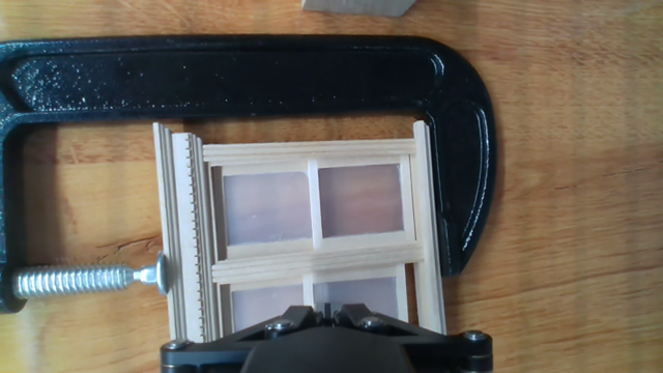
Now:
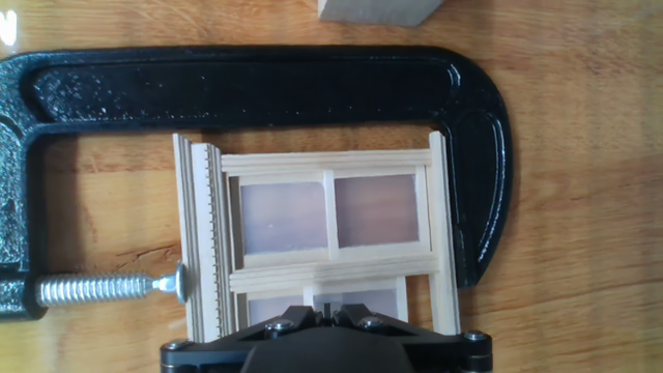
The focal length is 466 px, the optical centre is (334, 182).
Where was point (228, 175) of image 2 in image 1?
[210, 165]
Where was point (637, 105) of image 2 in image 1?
[621, 95]
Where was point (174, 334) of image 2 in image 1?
[157, 326]
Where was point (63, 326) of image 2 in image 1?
[43, 319]
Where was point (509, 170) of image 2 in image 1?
[493, 159]
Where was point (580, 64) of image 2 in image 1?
[564, 54]
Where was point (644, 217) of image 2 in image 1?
[629, 206]
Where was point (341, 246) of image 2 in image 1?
[325, 236]
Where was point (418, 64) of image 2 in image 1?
[401, 53]
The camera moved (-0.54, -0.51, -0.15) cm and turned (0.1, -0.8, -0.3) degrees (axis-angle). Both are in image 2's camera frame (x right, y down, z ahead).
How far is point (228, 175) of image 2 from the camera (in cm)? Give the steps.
Same point in image 1: (210, 165)
Lens distortion: small
Corrected for the turn = (210, 165) rotated by (-0.1, 0.8, 0.3) degrees = (217, 165)
Shift in x = 217 - 228 = -11 px
Pixels from centre = 217 - 334 = -117 px
Depth = (focal length · move right - pixels from centre · move ahead) / shift = (466 · (-0.54) - (-117) · (-0.15)) / (-11) = (-251.64 - 17.55) / (-11) = -269.19 / (-11) = 24.5 cm
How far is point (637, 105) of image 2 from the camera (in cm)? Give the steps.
Same point in image 1: (621, 95)
Lens distortion: small
Corrected for the turn = (621, 95) rotated by (-0.1, 0.8, 0.3) degrees = (630, 97)
Shift in y = 97 - 105 = -8 px, too small to triangulate
Depth ≈ 30.8 cm
